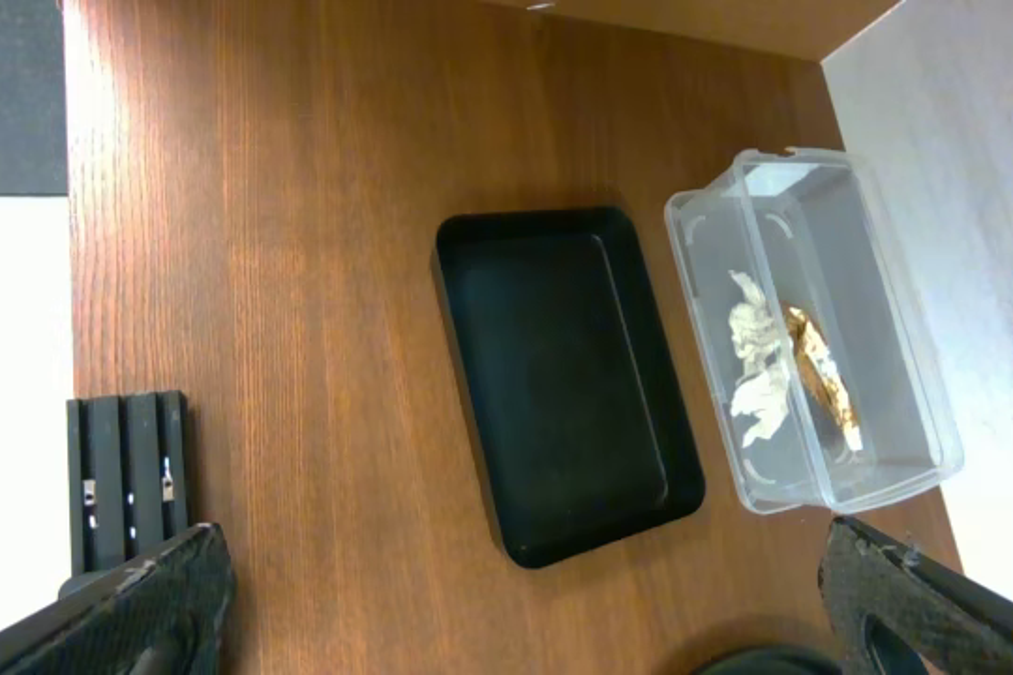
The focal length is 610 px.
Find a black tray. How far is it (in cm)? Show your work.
Pixel: (591, 467)
Opposite edges: (522, 215), (611, 540)
Span in the image = sqrt((611 - 522)^2 + (540 - 215)^2) = 337 px
Real span ≈ 28.2 cm
Depth = focal length * real span / span in the image = 610 * 28.2 / 337 = 51.0 cm
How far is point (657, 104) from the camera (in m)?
0.65
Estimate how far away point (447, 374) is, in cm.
48.4
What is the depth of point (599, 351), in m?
0.55
